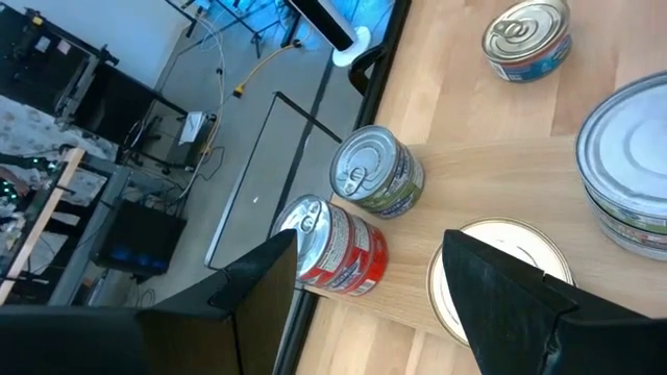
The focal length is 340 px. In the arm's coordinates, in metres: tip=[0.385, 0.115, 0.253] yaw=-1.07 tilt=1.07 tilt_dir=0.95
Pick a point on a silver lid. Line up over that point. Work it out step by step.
Silver lid: pixel (621, 141)
Where the gripper would land: (539, 343)
Offset right in the picture ≈ 0.093 m
Offset up in the picture ≈ 0.082 m
Picture right, in the arm's axes = (cos(yaw), sin(yaw)) = (cos(-1.07), sin(-1.07)) = (0.480, -0.877)
Picture up, in the arm's axes = (-sin(yaw), cos(yaw)) = (0.877, 0.480)
Move = offset right × picture right + offset up × picture up = 0.093 × (0.480, -0.877) + 0.082 × (0.877, 0.480) = (0.117, -0.042) m
Target = tip + move = (0.385, 0.115) + (0.117, -0.042) = (0.502, 0.073) m
Distance to move = √(0.117² + (-0.042)²) = 0.124 m
Lined up to begin with (within 0.02 m)? 0.124 ≥ 0.02, so no
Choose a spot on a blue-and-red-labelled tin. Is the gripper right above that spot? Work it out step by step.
Blue-and-red-labelled tin: pixel (526, 41)
Where the gripper would land: (539, 343)
Offset right in the picture ≈ 0.081 m (measured parallel to the ground, though from here the point appears left of the landing spot)
Offset up in the picture ≈ 0.282 m
Picture right, in the arm's axes = (cos(yaw), sin(yaw)) = (cos(-1.07), sin(-1.07)) = (0.480, -0.877)
Picture up, in the arm's axes = (-sin(yaw), cos(yaw)) = (0.877, 0.480)
Move = offset right × picture right + offset up × picture up = 0.081 × (0.480, -0.877) + 0.282 × (0.877, 0.480) = (0.286, 0.064) m
Target = tip + move = (0.385, 0.115) + (0.286, 0.064) = (0.671, 0.179) m
Distance to move = √(0.286² + 0.064²) = 0.293 m
Lined up (within 0.02 m)? 0.293 ≥ 0.02, so no
